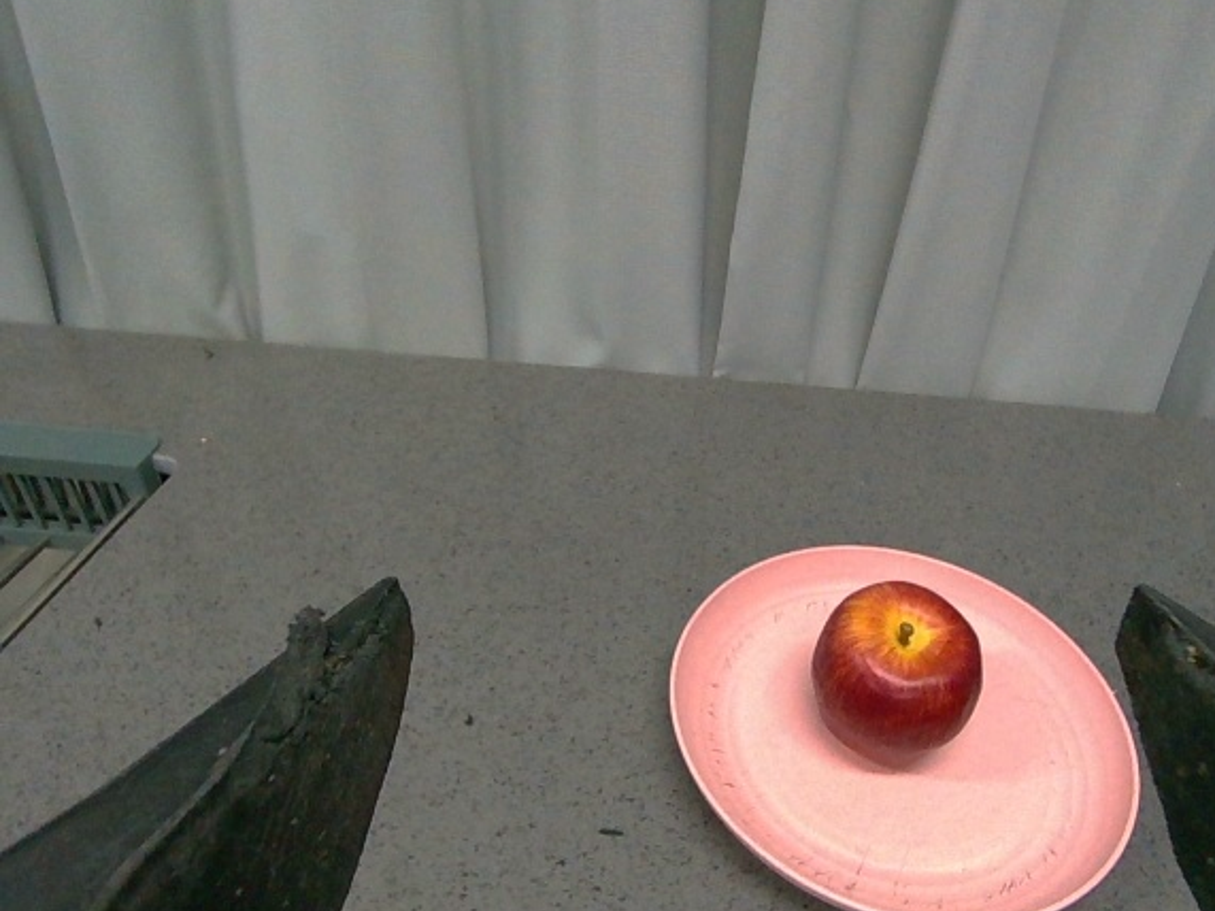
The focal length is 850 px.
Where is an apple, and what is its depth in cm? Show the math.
Position in the image: (894, 671)
Edge pixels: (854, 748), (937, 597)
Apparent span = √((937 - 854)² + (748 - 597)²) = 172 px
Real span ≈ 8.1 cm
Depth = focal length · real span / apparent span = 850 · 8.1 / 172 = 40.0 cm
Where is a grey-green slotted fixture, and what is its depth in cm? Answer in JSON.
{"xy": [62, 490], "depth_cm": 61.8}
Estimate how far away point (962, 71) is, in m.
0.585
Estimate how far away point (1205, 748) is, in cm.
8.4
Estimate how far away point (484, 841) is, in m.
0.374
